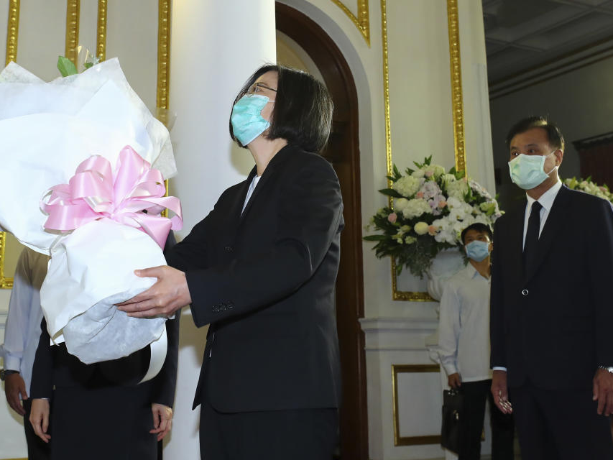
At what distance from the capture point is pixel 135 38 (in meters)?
4.87

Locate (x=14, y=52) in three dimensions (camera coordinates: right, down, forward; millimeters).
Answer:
(-1817, -1105, 4435)

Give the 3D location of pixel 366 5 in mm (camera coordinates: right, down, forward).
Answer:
(497, -1849, 5889)

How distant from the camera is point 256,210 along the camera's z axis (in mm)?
1702

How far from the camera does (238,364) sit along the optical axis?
1577mm

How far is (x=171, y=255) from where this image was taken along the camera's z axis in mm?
1912

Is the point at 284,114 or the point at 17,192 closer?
the point at 17,192

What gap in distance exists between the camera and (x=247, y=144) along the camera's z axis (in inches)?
75.9

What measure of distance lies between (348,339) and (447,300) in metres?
1.20

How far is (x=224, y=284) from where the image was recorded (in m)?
1.44

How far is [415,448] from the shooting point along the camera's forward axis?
5.34 m

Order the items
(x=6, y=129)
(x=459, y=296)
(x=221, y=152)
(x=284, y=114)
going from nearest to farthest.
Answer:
1. (x=6, y=129)
2. (x=284, y=114)
3. (x=221, y=152)
4. (x=459, y=296)

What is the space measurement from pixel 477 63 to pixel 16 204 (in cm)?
551

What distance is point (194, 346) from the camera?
2836mm

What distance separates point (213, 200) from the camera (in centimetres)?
291

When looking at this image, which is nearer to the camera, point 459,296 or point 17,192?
point 17,192

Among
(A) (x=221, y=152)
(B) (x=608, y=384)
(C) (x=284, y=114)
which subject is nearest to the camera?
(C) (x=284, y=114)

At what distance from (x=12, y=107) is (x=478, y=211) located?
13.8 feet

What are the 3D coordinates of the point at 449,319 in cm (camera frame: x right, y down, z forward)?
(93, 58, 466)

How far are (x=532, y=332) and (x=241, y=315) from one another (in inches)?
54.1

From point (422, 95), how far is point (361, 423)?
2.73 metres

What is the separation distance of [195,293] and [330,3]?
185 inches
